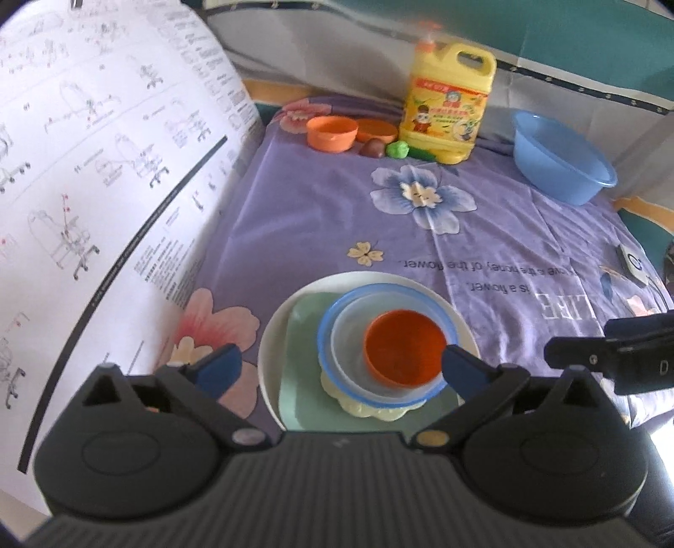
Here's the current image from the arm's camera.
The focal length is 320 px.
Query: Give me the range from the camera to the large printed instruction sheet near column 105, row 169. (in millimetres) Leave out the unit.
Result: 265
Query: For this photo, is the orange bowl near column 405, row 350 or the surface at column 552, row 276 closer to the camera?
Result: orange bowl near column 405, row 350
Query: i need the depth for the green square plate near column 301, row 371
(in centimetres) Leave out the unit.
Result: 24.6
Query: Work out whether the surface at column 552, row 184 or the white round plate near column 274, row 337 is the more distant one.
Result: surface at column 552, row 184
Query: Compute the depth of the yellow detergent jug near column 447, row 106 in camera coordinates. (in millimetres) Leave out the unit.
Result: 478
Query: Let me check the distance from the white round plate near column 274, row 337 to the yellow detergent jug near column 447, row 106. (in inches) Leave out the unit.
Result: 18.9
